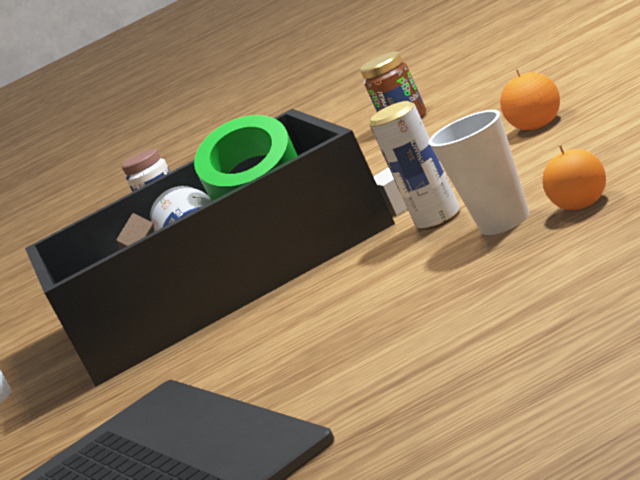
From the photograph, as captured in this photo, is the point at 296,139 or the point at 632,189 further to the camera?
the point at 296,139

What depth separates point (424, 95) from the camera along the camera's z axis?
2.110 meters

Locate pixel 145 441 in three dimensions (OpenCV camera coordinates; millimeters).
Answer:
(-161, 186, 1314)

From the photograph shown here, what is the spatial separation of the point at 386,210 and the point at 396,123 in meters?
0.140

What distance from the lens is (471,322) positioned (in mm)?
1268

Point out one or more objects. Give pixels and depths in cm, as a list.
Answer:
- jar (390, 82): 196.1 cm

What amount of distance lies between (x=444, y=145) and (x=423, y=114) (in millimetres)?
587

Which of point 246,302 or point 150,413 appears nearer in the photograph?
point 150,413

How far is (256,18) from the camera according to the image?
3634 millimetres

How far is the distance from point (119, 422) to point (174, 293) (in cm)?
21.2

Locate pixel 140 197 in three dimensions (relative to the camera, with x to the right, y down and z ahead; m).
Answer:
(-0.224, -0.053, 1.782)

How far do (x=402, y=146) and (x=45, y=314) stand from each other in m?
0.644

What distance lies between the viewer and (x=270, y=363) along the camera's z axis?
1.391 meters

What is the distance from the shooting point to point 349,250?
5.256 ft

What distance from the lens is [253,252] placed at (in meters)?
1.576

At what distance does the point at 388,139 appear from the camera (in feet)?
4.957

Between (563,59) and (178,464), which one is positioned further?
(563,59)

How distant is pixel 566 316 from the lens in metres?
1.192
